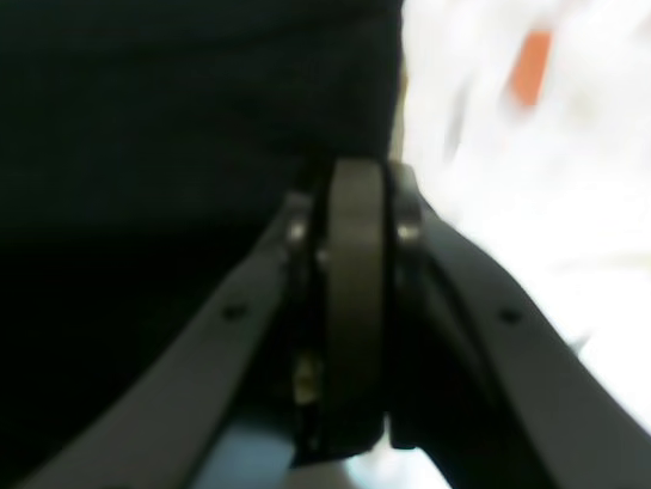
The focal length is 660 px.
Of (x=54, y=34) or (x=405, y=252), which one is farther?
(x=54, y=34)

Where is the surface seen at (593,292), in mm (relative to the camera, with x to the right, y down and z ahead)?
(64, 11, 151)

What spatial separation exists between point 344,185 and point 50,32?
7.7 cm

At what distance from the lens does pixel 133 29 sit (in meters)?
0.14

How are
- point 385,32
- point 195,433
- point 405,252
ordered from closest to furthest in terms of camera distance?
point 195,433 < point 405,252 < point 385,32

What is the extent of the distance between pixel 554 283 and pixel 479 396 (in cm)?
8.5

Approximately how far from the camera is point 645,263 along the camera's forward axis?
0.15 metres

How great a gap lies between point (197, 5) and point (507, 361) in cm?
10.1

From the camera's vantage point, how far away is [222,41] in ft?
0.46

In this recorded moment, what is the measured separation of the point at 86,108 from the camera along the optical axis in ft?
0.47

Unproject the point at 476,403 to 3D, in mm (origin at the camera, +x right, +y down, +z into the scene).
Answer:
(18, 19, 76)

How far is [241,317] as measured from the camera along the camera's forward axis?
85 millimetres

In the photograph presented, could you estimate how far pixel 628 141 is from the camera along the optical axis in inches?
5.79

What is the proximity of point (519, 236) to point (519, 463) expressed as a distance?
3.64 inches

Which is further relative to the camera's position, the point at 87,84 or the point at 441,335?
the point at 87,84

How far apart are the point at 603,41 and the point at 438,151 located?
44 millimetres

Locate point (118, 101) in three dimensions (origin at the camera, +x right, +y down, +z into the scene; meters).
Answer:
(-0.043, -0.030, 0.142)

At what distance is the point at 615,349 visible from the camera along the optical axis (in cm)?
15.2

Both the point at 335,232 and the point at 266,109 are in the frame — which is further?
the point at 266,109

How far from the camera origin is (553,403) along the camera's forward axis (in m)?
0.07

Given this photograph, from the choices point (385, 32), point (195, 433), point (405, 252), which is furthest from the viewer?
point (385, 32)

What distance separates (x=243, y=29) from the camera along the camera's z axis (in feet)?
0.45
